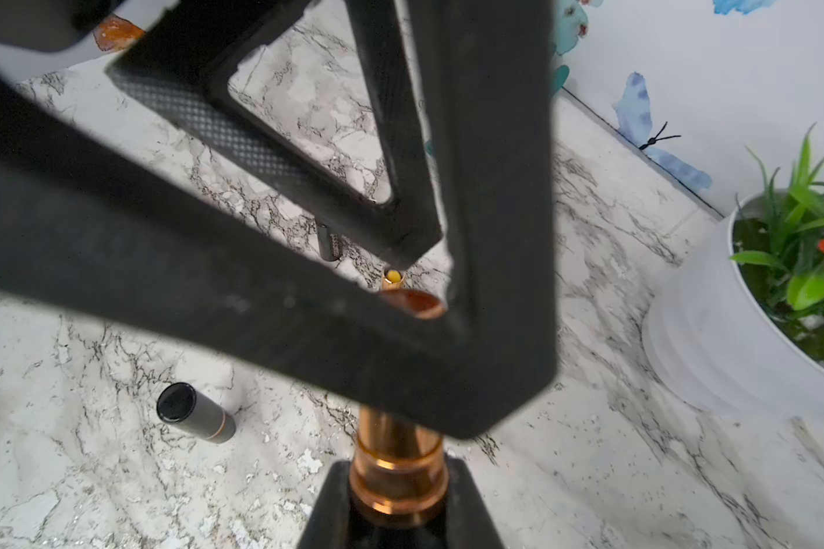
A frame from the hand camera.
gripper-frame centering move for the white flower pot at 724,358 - 20 cm to the right / 7 cm down.
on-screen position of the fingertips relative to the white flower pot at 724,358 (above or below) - Below.
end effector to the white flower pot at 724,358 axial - 13 cm.
